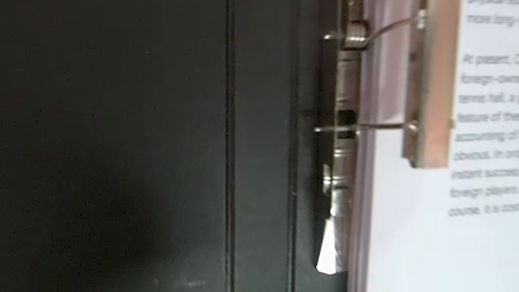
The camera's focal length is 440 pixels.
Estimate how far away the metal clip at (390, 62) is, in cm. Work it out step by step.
True span ≈ 3.0 cm
Endpoints: (335, 61), (455, 65)
Apparent span = √((455 − 335)² + (65 − 61)²) = 120 px
Depth = focal length × true span ÷ apparent span = 440 × 3.0 ÷ 120 = 11.0 cm
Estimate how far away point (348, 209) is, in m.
0.133
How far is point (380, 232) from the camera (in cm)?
13.7
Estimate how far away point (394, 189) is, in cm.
13.5
